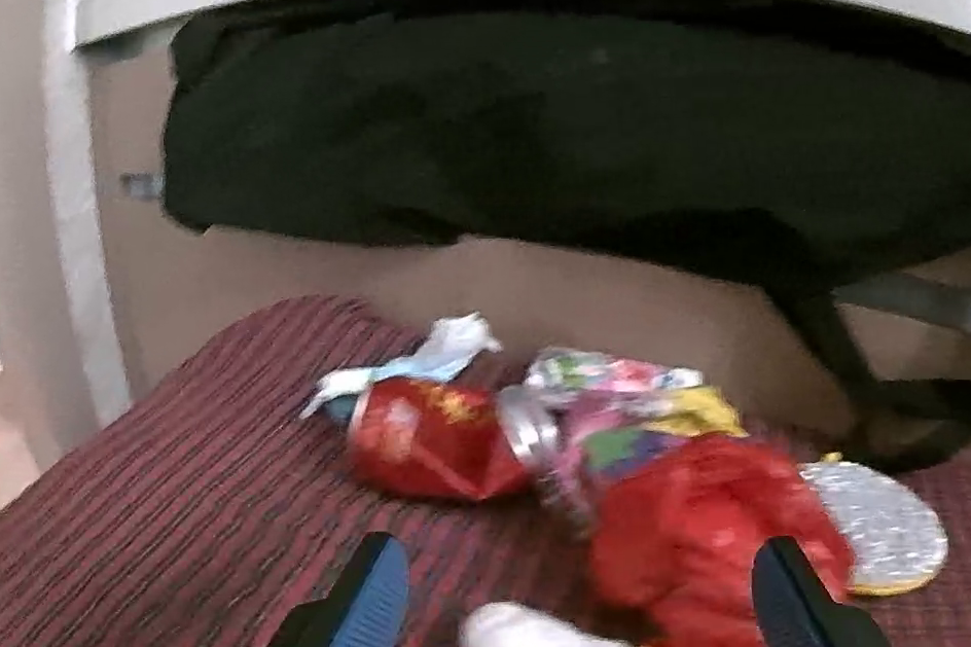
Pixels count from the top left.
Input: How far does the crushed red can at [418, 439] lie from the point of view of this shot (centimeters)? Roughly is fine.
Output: 32 centimeters.
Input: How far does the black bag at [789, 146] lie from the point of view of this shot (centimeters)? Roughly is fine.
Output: 33 centimeters.
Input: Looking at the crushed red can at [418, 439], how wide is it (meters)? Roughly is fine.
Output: 0.09 meters.
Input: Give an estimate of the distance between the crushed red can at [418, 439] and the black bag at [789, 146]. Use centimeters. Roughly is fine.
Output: 26 centimeters.
